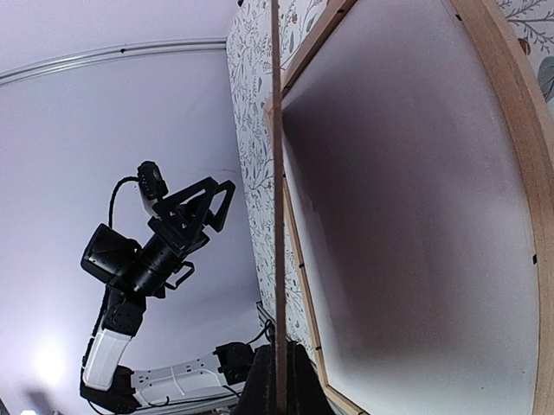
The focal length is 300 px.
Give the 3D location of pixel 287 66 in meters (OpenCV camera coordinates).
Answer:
(0.013, -0.189, 0.369)

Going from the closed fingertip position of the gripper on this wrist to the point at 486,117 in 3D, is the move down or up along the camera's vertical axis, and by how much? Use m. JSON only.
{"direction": "up", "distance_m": 0.105}

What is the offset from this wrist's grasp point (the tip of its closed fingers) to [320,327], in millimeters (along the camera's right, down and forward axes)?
(62, 129, 320)

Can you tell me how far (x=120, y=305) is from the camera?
369 millimetres

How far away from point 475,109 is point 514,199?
2.31 inches

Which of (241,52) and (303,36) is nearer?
(303,36)

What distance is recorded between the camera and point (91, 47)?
22.89 inches

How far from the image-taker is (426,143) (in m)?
0.19

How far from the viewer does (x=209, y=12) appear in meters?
0.57

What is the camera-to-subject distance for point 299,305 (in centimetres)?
48.4

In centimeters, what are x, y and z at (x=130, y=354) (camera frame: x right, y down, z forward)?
(-40.1, 40.4, 66.0)

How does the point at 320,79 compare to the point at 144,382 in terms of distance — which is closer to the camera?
the point at 320,79

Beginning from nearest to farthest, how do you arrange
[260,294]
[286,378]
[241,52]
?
1. [286,378]
2. [241,52]
3. [260,294]

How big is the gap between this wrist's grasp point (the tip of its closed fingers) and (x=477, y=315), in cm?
15.3

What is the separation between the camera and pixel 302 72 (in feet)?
1.11

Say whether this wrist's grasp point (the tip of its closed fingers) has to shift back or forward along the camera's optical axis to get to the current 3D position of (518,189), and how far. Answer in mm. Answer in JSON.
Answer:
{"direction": "forward", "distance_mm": 35}

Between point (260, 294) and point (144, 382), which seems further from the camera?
point (260, 294)

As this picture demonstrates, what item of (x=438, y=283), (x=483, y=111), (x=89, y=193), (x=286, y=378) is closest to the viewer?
(x=286, y=378)

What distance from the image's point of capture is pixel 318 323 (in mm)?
415

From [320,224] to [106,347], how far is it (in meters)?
0.39

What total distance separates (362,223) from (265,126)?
29.2cm

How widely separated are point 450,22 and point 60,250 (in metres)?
0.85

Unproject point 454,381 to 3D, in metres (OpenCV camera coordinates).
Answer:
(0.140, 0.141, 0.178)

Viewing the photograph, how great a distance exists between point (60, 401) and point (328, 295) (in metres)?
0.90

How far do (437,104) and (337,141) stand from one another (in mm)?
134

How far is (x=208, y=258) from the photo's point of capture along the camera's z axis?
0.73m

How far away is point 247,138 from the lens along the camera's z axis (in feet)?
2.04
